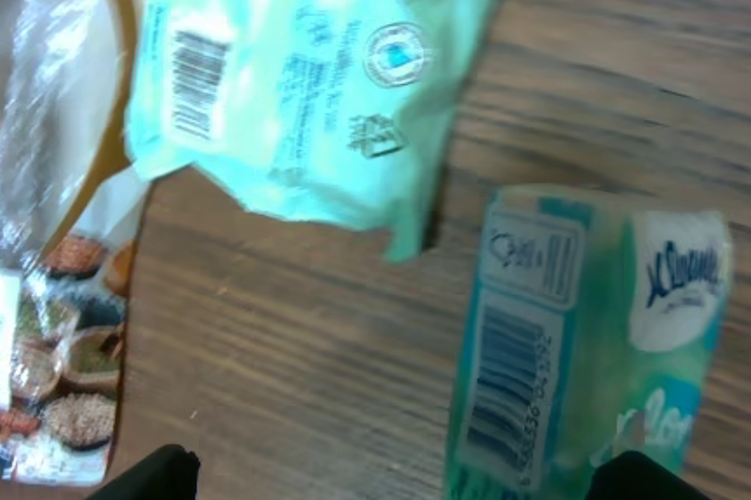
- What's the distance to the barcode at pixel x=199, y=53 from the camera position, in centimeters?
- Somewhere near 12.4 cm.
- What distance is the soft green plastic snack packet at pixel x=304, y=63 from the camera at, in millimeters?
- Around 117 mm.
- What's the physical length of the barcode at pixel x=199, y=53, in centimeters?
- Best guess, 2.1 cm.
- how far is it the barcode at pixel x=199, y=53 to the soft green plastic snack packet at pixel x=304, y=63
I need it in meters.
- ~0.026 m
